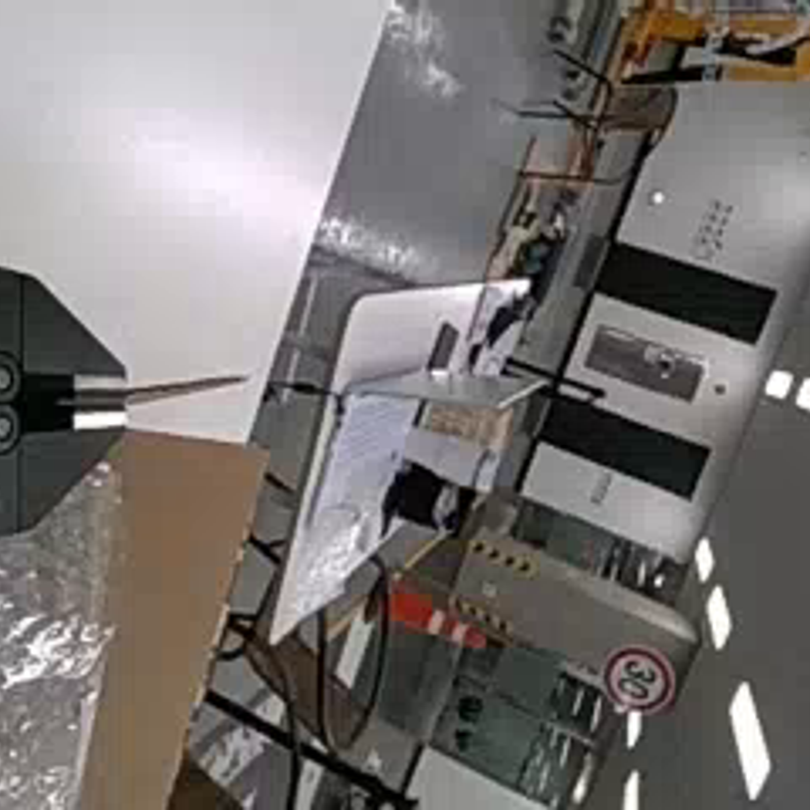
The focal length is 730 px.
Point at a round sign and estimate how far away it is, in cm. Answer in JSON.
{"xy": [639, 680], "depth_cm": 464.8}
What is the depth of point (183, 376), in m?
0.506
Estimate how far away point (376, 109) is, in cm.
252.2
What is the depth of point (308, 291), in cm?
238.8
